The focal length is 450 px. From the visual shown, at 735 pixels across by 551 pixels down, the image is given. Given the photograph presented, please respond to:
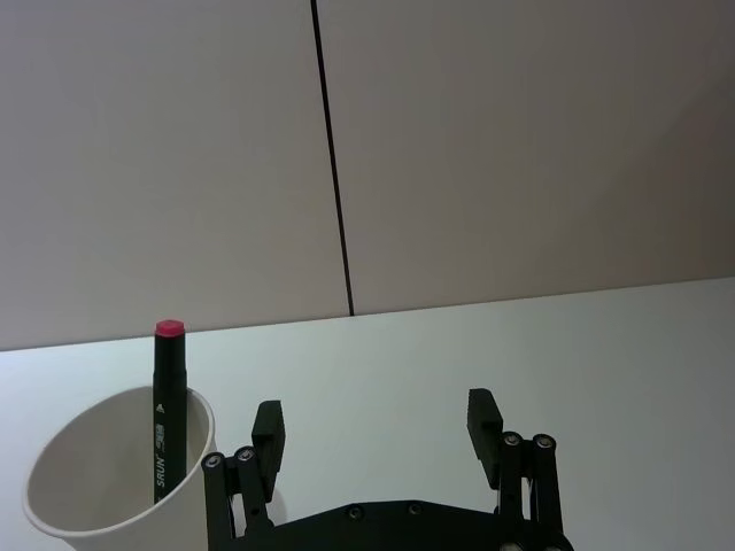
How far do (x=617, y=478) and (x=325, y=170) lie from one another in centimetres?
32.7

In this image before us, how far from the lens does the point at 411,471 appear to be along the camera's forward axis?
334mm

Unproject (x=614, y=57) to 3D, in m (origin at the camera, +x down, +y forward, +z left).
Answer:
(-0.172, 0.353, -0.196)

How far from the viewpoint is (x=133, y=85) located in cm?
34.8

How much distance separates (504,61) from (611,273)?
249mm

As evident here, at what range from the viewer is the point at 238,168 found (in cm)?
38.8

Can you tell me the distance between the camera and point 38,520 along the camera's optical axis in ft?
0.675

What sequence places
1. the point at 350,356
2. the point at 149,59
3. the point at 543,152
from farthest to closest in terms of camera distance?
the point at 350,356
the point at 543,152
the point at 149,59

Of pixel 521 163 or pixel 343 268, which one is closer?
pixel 521 163

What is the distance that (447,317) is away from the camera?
0.470 meters

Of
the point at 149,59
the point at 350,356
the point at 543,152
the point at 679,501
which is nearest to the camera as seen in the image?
the point at 679,501

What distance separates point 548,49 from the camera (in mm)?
348

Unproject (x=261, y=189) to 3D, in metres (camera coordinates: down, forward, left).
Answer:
(-0.076, 0.399, 0.092)

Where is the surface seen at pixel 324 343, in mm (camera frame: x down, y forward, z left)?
(68, 451, 41)

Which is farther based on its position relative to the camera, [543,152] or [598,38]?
[543,152]

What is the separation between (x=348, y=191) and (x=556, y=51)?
0.199 m

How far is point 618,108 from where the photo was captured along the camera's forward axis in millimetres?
373

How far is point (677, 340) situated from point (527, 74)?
286 mm

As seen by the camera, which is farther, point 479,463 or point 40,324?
point 40,324

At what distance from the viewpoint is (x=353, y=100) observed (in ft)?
1.191

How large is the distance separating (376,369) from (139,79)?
310mm

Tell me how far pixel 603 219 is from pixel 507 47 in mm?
190

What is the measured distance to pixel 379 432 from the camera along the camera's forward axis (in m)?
0.363
